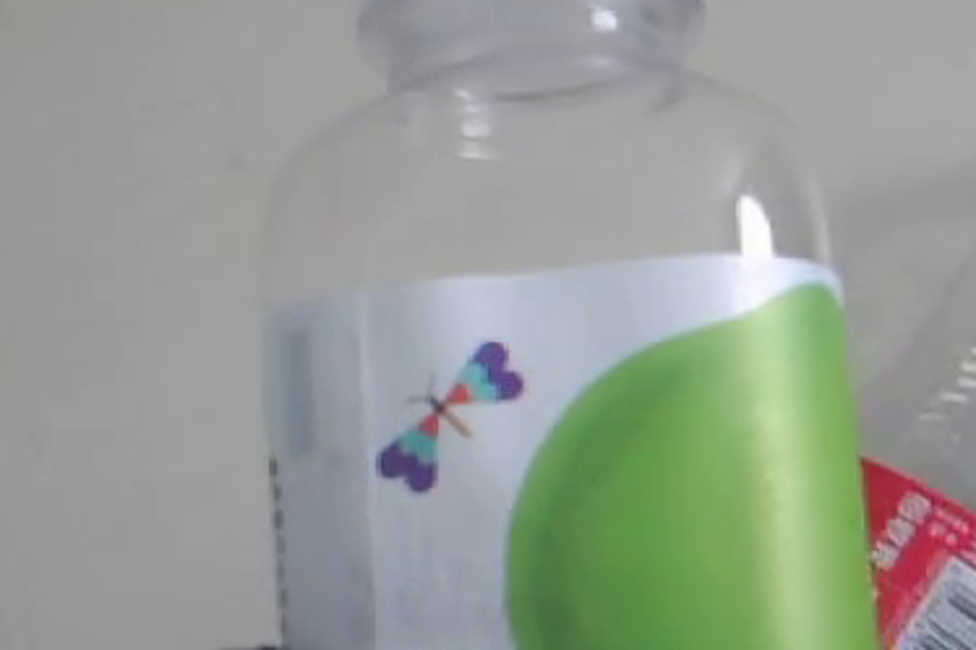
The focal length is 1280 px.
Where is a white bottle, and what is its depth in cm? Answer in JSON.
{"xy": [575, 552], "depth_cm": 10.8}
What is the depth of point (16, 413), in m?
0.321
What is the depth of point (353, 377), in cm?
11.3
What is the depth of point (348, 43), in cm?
33.7
